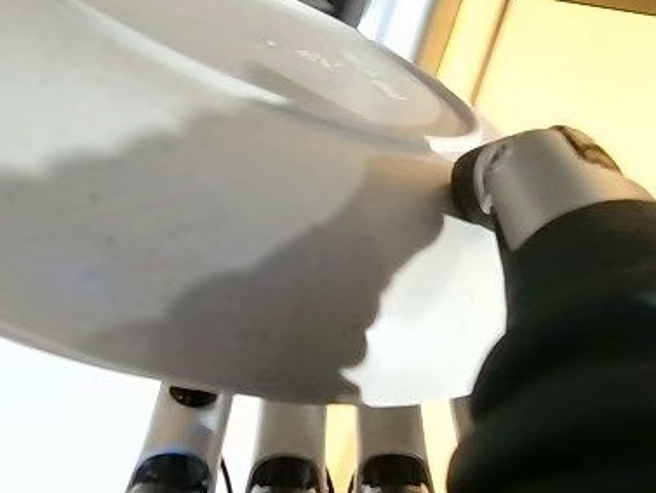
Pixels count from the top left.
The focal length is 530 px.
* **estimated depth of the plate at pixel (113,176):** 0.08 m.
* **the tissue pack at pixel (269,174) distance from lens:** Tissue pack not found.
